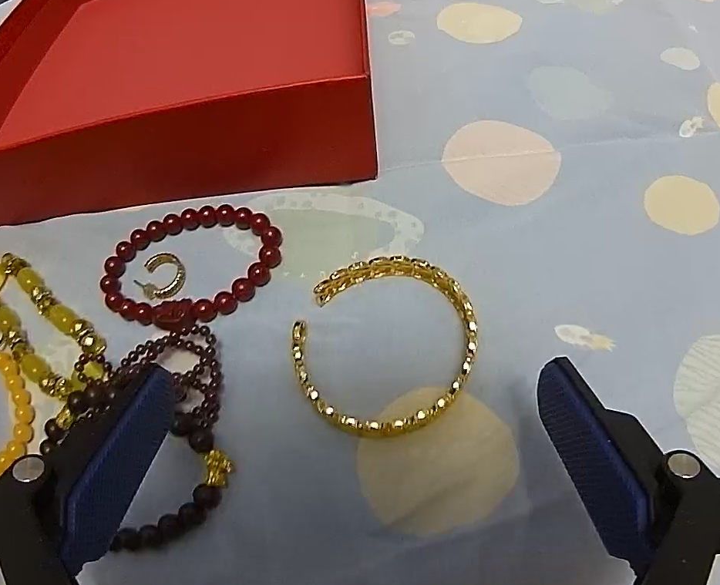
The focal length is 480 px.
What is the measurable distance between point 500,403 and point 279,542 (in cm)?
7.7

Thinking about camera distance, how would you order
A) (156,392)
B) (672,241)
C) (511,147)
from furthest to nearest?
(511,147) > (672,241) > (156,392)

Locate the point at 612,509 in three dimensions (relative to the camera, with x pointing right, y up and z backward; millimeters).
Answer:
(48, -43, -76)

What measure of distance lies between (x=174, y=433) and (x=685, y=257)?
0.190 m

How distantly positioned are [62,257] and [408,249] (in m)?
0.146

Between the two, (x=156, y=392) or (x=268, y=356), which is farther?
(x=268, y=356)

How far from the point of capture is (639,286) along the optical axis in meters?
0.148

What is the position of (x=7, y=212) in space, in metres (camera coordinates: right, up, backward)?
(-0.167, 0.033, -0.180)

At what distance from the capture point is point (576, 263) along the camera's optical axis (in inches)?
6.12

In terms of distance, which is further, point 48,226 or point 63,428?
point 48,226

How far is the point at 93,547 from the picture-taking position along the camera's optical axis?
68 millimetres

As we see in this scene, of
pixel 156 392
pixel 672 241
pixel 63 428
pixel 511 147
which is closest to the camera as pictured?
pixel 156 392

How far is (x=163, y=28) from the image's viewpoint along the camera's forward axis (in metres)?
0.254

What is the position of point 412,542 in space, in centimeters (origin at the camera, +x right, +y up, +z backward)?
(1.4, -7.1, -12.1)

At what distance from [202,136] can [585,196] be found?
0.144m

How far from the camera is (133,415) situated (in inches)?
3.66

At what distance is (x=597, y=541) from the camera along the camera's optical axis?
114 mm

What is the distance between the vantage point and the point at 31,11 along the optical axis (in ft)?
0.779

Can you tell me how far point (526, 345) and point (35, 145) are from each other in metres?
0.190

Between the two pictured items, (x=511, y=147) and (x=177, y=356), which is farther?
(x=511, y=147)

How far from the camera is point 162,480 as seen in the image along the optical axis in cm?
13.5

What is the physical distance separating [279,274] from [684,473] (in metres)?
0.137

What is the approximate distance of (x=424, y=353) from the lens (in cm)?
14.7
